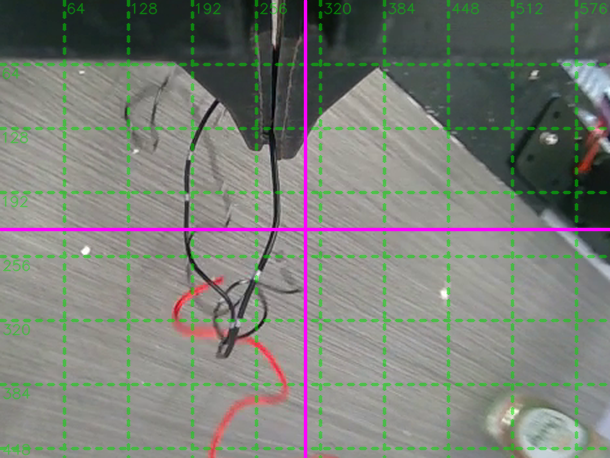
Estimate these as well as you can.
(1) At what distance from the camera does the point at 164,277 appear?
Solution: The distance between the lens and the point at 164,277 is 302 millimeters.
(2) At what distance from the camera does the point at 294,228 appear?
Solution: Measured from the camera, the point at 294,228 is 336 millimeters away.
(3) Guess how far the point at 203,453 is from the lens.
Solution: The camera sees the point at 203,453 at a depth of 352 millimeters.
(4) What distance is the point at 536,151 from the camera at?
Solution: Measured from the camera, the point at 536,151 is 415 millimeters away.
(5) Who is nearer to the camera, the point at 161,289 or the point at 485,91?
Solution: When the point at 161,289 and the point at 485,91 are compared by distance to the camera, the closer is the point at 161,289.
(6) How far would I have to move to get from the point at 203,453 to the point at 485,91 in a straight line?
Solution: The point at 485,91 lies at a distance from the point at 203,453 of about 327 millimeters.
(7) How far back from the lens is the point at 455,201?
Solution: The depth of the point at 455,201 is 398 millimeters.
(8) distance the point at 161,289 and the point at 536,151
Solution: Measured in 3D, the distance from the point at 161,289 to the point at 536,151 is 307 millimeters.
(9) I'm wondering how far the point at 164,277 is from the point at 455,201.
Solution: Taking depth into account, the point at 455,201 and the point at 164,277 are 227 millimeters apart.
